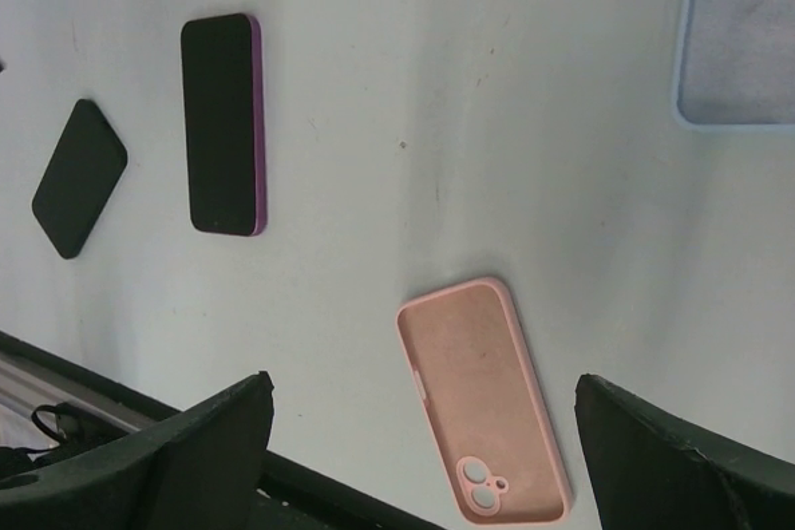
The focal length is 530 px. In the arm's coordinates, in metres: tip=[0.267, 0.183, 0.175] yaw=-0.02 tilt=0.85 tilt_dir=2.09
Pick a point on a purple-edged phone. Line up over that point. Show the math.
Purple-edged phone: pixel (221, 47)
Where the gripper would land: (571, 307)
Offset right in the image ≈ -0.241 m
Offset up in the image ≈ 0.164 m
Image right, in the arm's axes = (cos(yaw), sin(yaw)) = (cos(-0.02), sin(-0.02)) = (1.000, -0.020)
Image up, in the arm's axes = (-sin(yaw), cos(yaw)) = (0.020, 1.000)
Move = offset right · image right + offset up · image up = -0.241 · (1.000, -0.020) + 0.164 · (0.020, 1.000) = (-0.238, 0.169) m
New position = tip + move = (0.267, 0.183) + (-0.238, 0.169) = (0.029, 0.352) m
Distance to move = √((-0.238)² + 0.169²) = 0.292 m
Lined up before the move (within 0.02 m)? 0.292 ≥ 0.02, so no
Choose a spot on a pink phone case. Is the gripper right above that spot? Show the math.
Pink phone case: pixel (462, 337)
Where the gripper would land: (571, 307)
Offset right in the image ≈ -0.066 m
Offset up in the image ≈ -0.023 m
Image right, in the arm's axes = (cos(yaw), sin(yaw)) = (cos(-0.02), sin(-0.02)) = (1.000, -0.020)
Image up, in the arm's axes = (-sin(yaw), cos(yaw)) = (0.020, 1.000)
Move = offset right · image right + offset up · image up = -0.066 · (1.000, -0.020) + (-0.023) · (0.020, 1.000) = (-0.066, -0.022) m
New position = tip + move = (0.267, 0.183) + (-0.066, -0.022) = (0.201, 0.161) m
Distance to move = √((-0.066)² + (-0.022)²) = 0.070 m
Lined up (within 0.02 m)? 0.070 ≥ 0.02, so no
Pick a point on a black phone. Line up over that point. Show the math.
Black phone: pixel (87, 166)
Where the gripper would land: (571, 307)
Offset right in the image ≈ -0.419 m
Offset up in the image ≈ 0.096 m
Image right, in the arm's axes = (cos(yaw), sin(yaw)) = (cos(-0.02), sin(-0.02)) = (1.000, -0.020)
Image up, in the arm's axes = (-sin(yaw), cos(yaw)) = (0.020, 1.000)
Move = offset right · image right + offset up · image up = -0.419 · (1.000, -0.020) + 0.096 · (0.020, 1.000) = (-0.417, 0.104) m
New position = tip + move = (0.267, 0.183) + (-0.417, 0.104) = (-0.150, 0.287) m
Distance to move = √((-0.417)² + 0.104²) = 0.430 m
Lined up before the move (within 0.02 m)? 0.430 ≥ 0.02, so no
